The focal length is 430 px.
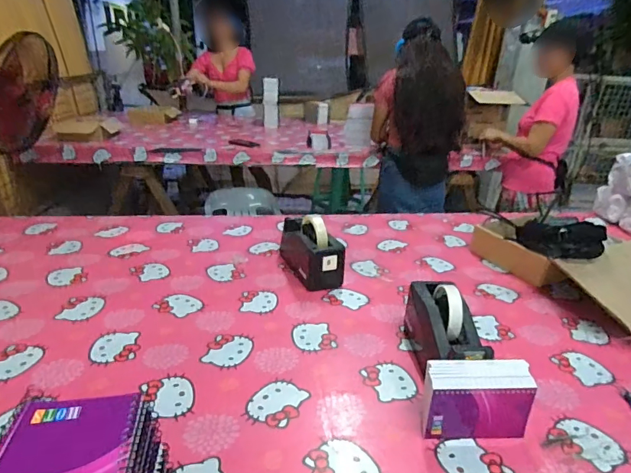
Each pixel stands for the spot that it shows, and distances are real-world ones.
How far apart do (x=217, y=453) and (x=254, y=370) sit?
6.01 inches

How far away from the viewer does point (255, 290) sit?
85.7 centimetres

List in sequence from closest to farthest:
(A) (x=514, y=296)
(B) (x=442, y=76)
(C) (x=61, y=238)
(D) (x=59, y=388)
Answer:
1. (D) (x=59, y=388)
2. (A) (x=514, y=296)
3. (C) (x=61, y=238)
4. (B) (x=442, y=76)

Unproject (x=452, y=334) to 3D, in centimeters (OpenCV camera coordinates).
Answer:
(19.9, 14.2, 61.2)

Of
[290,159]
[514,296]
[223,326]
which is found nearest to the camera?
[223,326]

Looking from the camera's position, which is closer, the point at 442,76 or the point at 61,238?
the point at 61,238

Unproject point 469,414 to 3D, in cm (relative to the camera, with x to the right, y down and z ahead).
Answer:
(20.9, 24.1, 56.6)

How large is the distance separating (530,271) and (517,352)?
0.29m

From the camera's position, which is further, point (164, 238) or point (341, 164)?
point (341, 164)

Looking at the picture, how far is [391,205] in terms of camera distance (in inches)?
84.02

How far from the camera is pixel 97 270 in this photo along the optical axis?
90.5 cm

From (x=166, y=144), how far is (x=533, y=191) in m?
1.80

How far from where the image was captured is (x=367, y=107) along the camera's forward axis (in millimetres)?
2276

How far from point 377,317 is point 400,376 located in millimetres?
167

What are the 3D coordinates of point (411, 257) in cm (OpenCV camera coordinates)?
(23.3, 5.3, 104.1)

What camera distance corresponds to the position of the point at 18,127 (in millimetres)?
1621

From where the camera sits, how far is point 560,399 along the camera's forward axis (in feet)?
1.98

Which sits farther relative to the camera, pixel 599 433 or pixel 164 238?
pixel 164 238

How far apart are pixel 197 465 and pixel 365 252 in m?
0.66

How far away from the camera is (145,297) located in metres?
0.81

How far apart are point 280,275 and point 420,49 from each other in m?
1.40

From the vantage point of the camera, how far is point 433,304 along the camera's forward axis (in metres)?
0.67

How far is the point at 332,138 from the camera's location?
8.127ft
